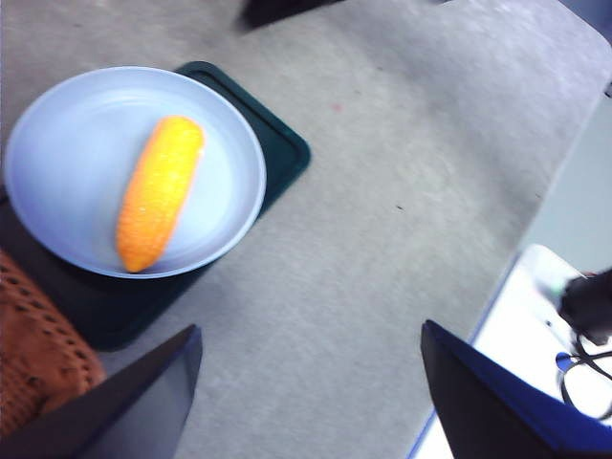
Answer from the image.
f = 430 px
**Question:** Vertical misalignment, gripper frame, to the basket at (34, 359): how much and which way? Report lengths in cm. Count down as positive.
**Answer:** 11.2

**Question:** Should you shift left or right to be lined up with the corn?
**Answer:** left

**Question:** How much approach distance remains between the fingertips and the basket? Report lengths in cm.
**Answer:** 13.7

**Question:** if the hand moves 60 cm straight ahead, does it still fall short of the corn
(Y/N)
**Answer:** N.

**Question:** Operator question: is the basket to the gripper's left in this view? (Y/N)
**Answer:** Y.

